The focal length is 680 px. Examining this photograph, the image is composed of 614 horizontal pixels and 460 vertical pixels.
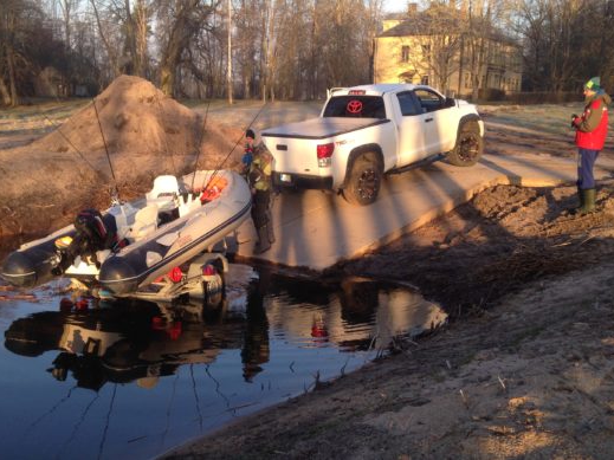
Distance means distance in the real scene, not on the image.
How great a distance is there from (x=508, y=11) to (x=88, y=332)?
55656 mm

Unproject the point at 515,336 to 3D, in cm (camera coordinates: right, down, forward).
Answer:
(179, 92, 594)

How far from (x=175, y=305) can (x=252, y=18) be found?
52.3 meters

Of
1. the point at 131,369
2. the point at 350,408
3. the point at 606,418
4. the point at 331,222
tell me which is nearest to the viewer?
the point at 606,418

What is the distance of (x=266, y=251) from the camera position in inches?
423

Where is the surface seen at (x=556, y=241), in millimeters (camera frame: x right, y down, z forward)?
(3379, 161, 9402)

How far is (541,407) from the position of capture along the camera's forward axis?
427 centimetres

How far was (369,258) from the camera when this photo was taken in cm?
1010

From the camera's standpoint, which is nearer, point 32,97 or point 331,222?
point 331,222

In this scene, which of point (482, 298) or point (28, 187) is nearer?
point (482, 298)

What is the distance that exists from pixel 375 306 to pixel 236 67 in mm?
60830

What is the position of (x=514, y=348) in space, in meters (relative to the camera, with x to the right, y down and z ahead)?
(1.67, 0.95, 5.57)

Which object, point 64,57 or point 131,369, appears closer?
point 131,369

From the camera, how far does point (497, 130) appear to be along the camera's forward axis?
23324 mm

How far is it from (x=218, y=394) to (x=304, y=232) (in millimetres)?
5385

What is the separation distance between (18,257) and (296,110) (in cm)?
3042

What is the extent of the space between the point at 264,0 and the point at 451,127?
155ft

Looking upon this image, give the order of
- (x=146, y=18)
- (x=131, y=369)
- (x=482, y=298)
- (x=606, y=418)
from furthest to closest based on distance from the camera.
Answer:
(x=146, y=18)
(x=482, y=298)
(x=131, y=369)
(x=606, y=418)

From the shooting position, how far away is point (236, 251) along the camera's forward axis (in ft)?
36.0

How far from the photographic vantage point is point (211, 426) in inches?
218

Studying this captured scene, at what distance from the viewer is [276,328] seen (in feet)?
26.2

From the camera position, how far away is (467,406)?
14.5 ft

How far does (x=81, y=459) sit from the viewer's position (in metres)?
5.06
